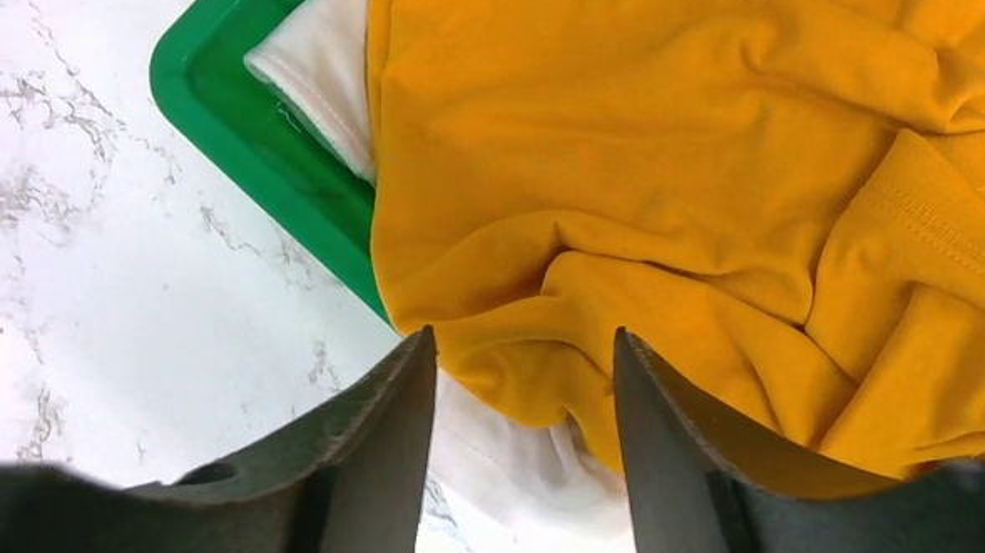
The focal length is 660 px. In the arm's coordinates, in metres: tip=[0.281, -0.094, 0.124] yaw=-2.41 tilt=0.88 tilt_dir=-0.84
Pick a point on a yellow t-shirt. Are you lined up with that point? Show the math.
Yellow t-shirt: pixel (748, 126)
Spot straight below the gripper: (524, 334)
Offset right in the picture ≈ 0.071 m
Offset up in the picture ≈ 0.063 m
Picture right, in the arm's axes = (cos(yaw), sin(yaw)) = (cos(-2.41), sin(-2.41)) = (-0.744, -0.668)
Picture up, in the arm's axes = (-sin(yaw), cos(yaw)) = (0.668, -0.744)
Move = offset right × picture right + offset up × picture up = 0.071 × (-0.744, -0.668) + 0.063 × (0.668, -0.744) = (-0.011, -0.094) m
New position = tip + move = (0.281, -0.094) + (-0.011, -0.094) = (0.270, -0.188) m
Distance to move = √((-0.011)² + (-0.094)²) = 0.095 m
Lined up (within 0.02 m)? 0.095 ≥ 0.02, so no
